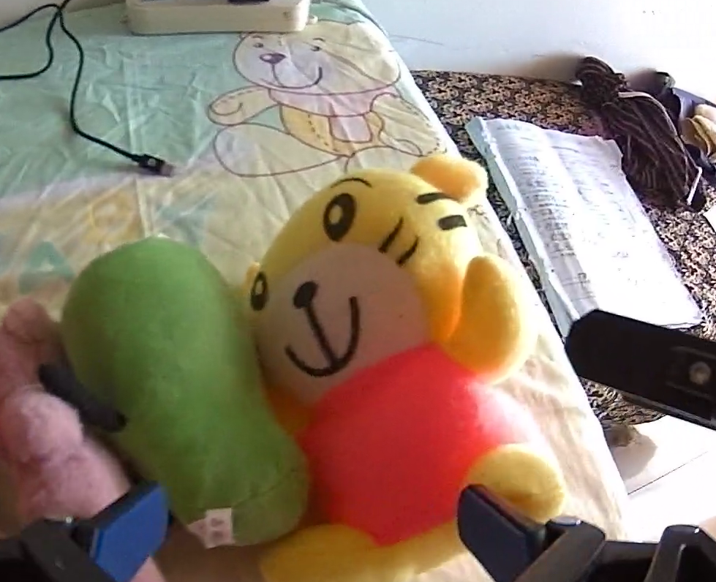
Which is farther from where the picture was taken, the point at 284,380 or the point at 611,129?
the point at 611,129

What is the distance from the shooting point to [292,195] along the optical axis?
0.341 meters

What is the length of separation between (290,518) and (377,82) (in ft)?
1.173

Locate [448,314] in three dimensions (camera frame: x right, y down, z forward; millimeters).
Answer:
(32, 8, 192)

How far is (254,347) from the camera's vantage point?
215mm

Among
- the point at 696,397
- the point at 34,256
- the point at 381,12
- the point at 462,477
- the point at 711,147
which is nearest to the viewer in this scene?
the point at 696,397

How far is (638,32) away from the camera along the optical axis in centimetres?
70.7

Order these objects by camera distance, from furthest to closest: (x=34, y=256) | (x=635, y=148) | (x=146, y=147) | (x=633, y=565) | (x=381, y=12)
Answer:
(x=635, y=148), (x=381, y=12), (x=146, y=147), (x=34, y=256), (x=633, y=565)

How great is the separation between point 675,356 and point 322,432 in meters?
0.134

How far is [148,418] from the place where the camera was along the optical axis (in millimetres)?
178

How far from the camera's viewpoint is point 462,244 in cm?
20.2

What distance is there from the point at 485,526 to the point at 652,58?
0.916m

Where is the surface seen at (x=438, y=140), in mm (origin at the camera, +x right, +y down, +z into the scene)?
(62, -116, 403)

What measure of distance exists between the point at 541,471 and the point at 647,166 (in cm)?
62.0

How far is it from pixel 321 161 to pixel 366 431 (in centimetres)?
22.3

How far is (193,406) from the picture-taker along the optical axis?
0.183m

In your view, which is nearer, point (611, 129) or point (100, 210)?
point (100, 210)

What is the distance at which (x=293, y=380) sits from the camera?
8.36 inches

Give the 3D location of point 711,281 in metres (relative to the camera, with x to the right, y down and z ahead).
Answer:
(0.455, -0.027, 0.593)

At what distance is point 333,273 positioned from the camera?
207 mm

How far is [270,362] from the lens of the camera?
0.219 metres

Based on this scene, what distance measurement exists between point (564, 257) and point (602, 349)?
16.35 inches

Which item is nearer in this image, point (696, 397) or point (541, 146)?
point (696, 397)
